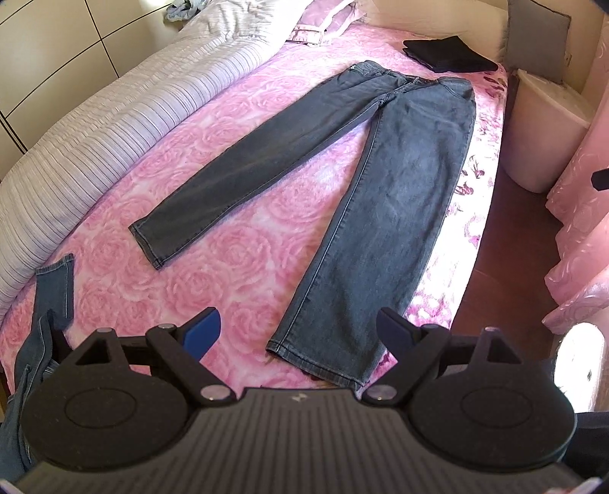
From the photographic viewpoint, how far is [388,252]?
43.0cm

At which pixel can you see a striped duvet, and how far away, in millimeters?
(113,125), 577 millimeters

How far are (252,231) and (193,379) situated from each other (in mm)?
434

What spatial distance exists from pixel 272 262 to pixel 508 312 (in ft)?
2.955

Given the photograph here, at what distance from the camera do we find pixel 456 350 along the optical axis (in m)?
0.083

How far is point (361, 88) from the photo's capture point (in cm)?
69.7

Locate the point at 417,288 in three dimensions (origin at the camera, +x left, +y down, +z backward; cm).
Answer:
(-17.1, 5.9, -39.8)

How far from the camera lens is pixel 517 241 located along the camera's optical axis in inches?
36.92

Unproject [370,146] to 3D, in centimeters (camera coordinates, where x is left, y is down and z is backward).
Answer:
(-14.1, -21.6, -55.6)

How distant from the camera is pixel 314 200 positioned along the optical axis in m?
0.511

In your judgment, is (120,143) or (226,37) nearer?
(120,143)

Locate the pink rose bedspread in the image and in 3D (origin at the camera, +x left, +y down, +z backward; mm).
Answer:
(243, 274), at (95, 40, -447)

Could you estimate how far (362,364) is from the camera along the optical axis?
34.9 cm

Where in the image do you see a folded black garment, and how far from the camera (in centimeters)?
[449,54], 75.5 centimeters

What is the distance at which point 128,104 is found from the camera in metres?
0.636

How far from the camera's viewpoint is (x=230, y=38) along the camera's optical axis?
0.817m

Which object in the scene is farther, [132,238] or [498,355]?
[132,238]

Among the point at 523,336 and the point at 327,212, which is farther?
the point at 523,336

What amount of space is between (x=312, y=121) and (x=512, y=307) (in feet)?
3.069

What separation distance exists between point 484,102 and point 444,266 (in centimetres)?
60.3
